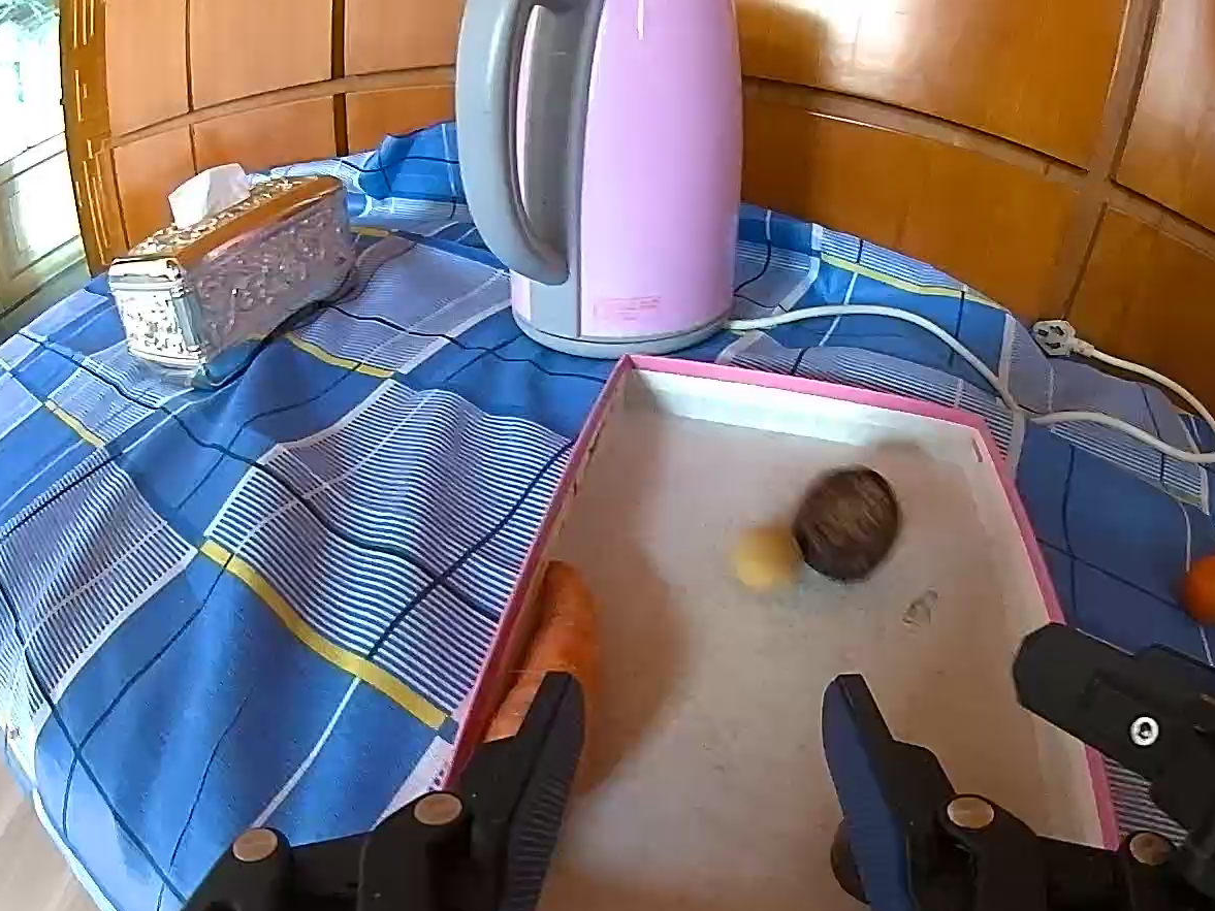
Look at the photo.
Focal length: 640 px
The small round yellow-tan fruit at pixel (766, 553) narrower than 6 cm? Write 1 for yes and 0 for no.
1

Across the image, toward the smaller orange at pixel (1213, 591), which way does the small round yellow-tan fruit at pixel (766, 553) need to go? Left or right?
Right.

